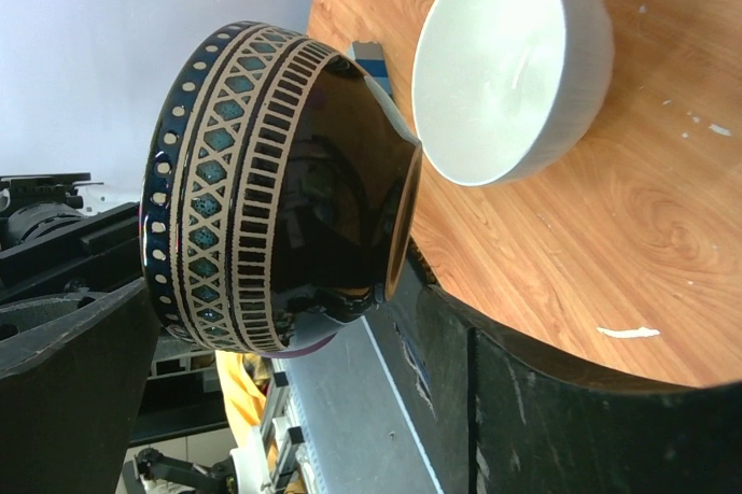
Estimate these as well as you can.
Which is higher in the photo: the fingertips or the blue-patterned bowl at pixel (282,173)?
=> In the photo, the blue-patterned bowl at pixel (282,173) appears higher than the fingertips.
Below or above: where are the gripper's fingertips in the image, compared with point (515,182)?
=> In the image, the gripper's fingertips are below point (515,182).
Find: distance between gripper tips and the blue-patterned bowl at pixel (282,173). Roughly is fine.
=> Around 0.05 metres to the blue-patterned bowl at pixel (282,173).
